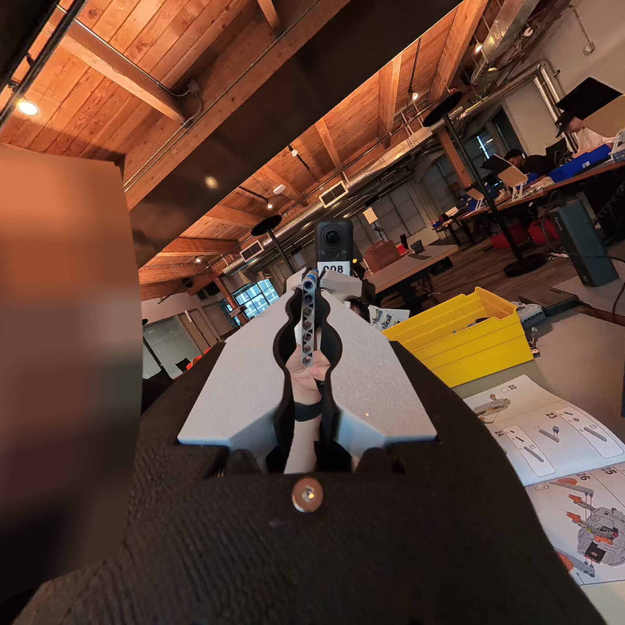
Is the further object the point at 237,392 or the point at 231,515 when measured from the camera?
the point at 237,392

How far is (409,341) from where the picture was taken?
68.4 cm

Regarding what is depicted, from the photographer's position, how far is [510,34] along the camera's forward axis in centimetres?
373.2

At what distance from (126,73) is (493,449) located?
3238mm

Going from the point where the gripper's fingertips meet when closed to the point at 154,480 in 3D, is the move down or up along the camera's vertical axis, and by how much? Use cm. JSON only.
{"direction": "down", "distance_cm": 4.9}

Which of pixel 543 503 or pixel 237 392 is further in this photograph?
pixel 543 503

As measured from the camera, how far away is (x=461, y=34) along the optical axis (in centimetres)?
400.8

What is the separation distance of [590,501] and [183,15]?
351.2 cm

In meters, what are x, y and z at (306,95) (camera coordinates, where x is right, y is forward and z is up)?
(-0.056, 2.565, 2.125)

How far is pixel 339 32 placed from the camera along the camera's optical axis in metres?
2.374

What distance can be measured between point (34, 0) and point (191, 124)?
58.48 inches

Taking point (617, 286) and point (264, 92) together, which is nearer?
point (617, 286)

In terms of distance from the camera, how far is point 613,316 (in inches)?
17.45

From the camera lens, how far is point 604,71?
4.270 meters

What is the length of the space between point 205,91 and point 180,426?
12.114 feet

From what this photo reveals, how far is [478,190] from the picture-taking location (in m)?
4.011

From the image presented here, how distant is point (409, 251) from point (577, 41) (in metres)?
4.963

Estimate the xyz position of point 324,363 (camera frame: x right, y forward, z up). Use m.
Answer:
(0.012, 0.256, -0.049)

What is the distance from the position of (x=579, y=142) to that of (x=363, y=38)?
6.880 feet

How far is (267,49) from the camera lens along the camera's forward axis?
98.52 inches

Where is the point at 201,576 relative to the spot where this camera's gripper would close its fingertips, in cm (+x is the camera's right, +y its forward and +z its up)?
(-1.6, -11.2, -5.4)

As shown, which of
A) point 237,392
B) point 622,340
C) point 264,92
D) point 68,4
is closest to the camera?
point 237,392

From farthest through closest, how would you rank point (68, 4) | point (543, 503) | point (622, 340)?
point (68, 4)
point (622, 340)
point (543, 503)

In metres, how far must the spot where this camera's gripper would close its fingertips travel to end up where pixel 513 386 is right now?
0.432

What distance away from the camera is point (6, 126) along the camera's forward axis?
2211 mm

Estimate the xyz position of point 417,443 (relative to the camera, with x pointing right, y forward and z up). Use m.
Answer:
(0.025, 0.063, -0.032)

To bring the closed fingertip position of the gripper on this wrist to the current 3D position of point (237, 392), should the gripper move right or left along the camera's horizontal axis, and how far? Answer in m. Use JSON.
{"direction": "left", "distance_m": 0.020}
